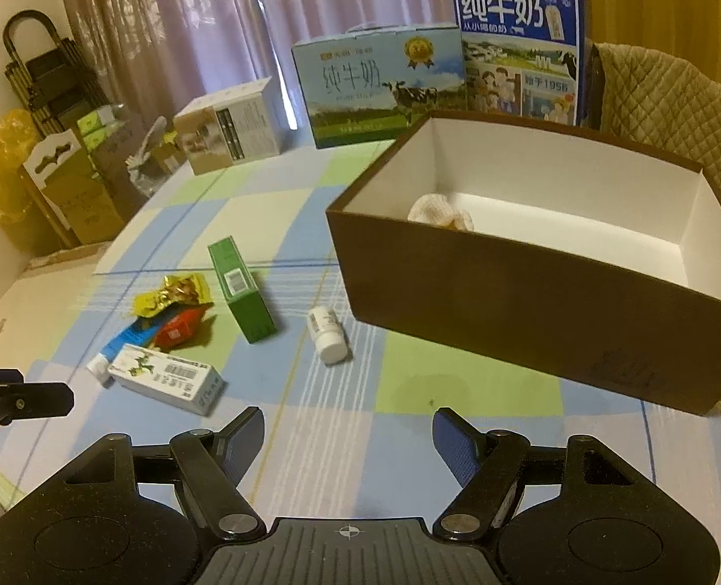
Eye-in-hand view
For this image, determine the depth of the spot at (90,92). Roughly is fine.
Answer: The spot at (90,92) appears at a camera distance of 142 cm.
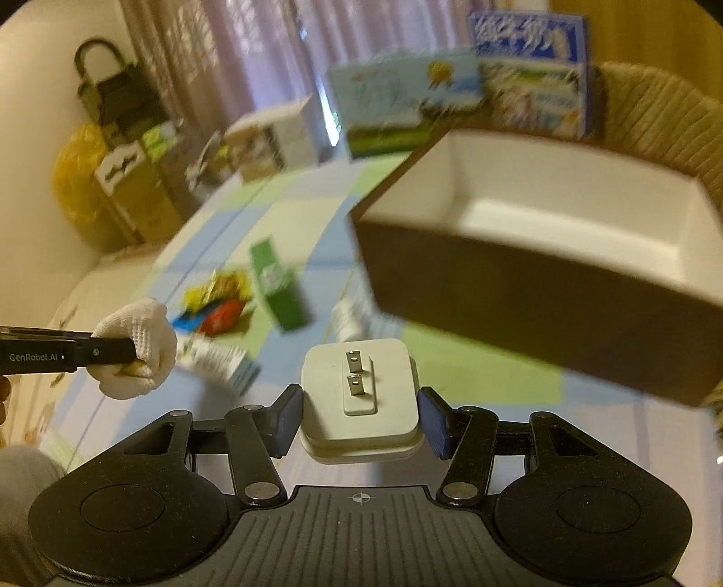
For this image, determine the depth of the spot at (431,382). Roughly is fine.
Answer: The spot at (431,382) appears at a camera distance of 28 cm.
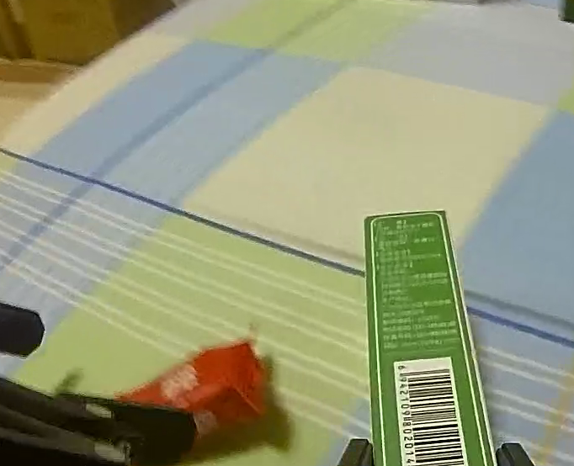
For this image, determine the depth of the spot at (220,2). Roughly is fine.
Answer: The spot at (220,2) appears at a camera distance of 55 cm.
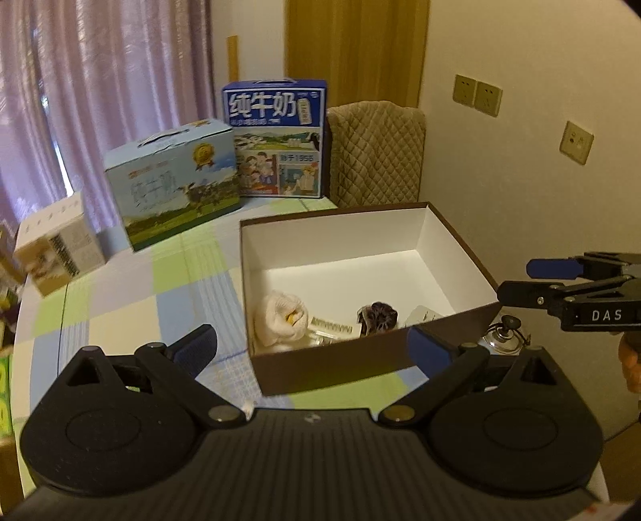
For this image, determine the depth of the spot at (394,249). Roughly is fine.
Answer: The spot at (394,249) appears at a camera distance of 57 cm.
